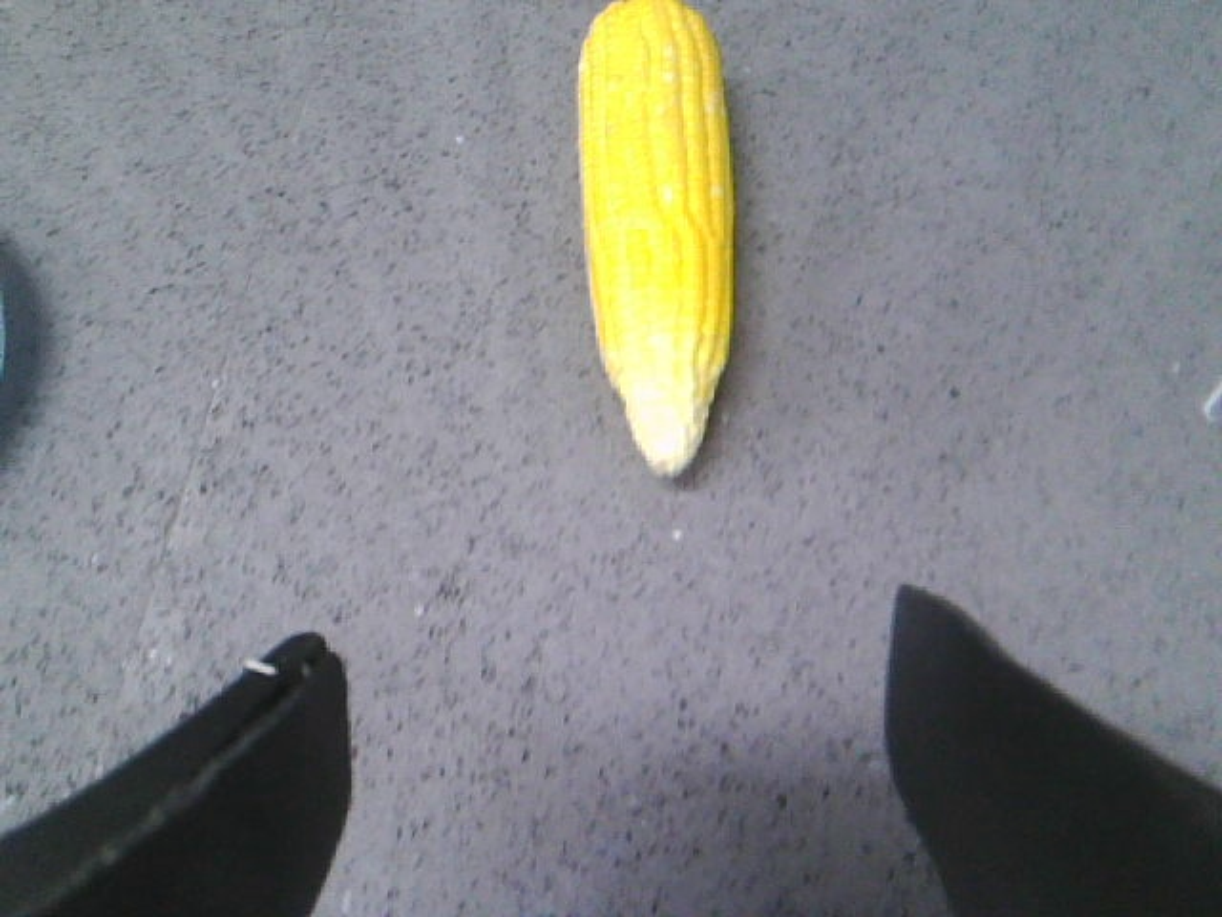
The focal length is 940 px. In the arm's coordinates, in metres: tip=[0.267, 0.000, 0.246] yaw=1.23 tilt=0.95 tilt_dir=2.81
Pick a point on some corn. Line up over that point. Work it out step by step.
Corn: at (652, 96)
Spot straight below the gripper: (644, 880)
Error right in the picture ≈ 0.011 m
Error up in the picture ≈ 0.224 m
Picture right, in the arm's axes = (cos(yaw), sin(yaw)) = (cos(1.23), sin(1.23)) = (0.334, 0.942)
Picture up, in the arm's axes = (-sin(yaw), cos(yaw)) = (-0.942, 0.334)
Move = error right × picture right + error up × picture up = 0.011 × (0.334, 0.942) + 0.224 × (-0.942, 0.334) = (-0.207, 0.085) m
Target = tip + move = (0.267, 0.000) + (-0.207, 0.085) = (0.060, 0.085) m
Length of the move = √((-0.207)² + 0.085²) = 0.224 m
Lined up before moving (within 0.02 m)? 0.224 ≥ 0.02, so no
